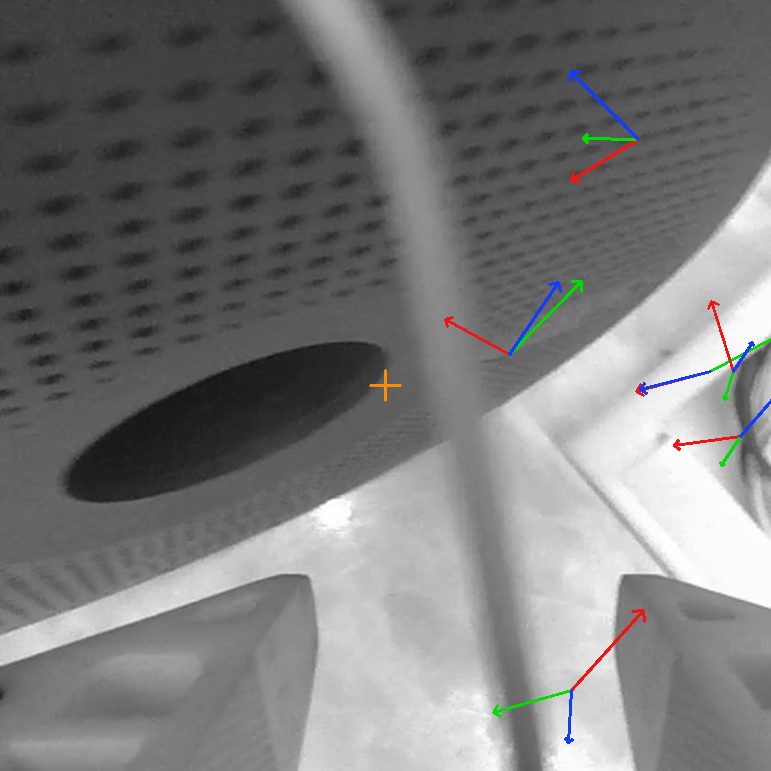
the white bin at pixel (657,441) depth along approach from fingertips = 8.8 cm.
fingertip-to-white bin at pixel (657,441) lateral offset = Right by 5.0 cm.
